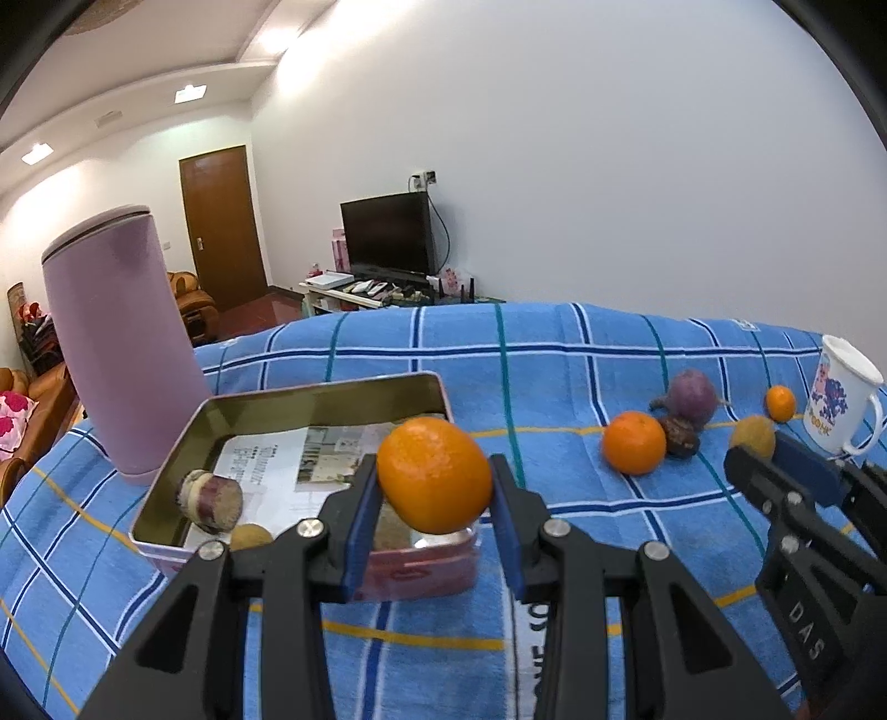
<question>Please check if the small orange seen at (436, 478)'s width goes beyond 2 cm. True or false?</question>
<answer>true</answer>
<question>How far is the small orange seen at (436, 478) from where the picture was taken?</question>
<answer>Close to 9.5 cm.</answer>
